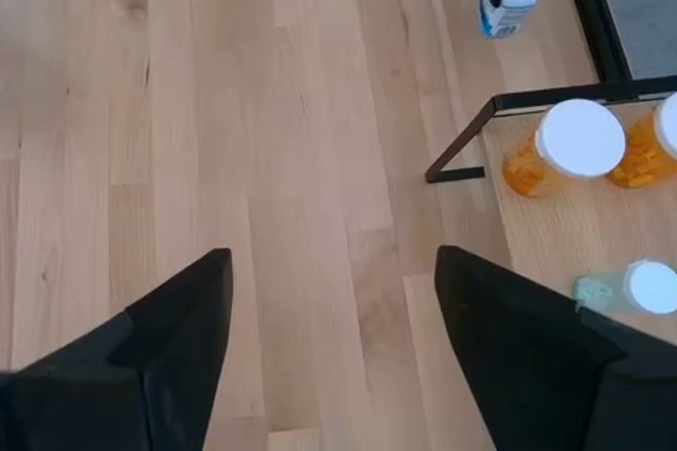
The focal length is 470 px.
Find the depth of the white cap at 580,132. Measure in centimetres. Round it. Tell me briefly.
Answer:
It's about 26 centimetres away.
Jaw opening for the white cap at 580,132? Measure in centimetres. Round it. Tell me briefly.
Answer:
I'd say 5 centimetres.
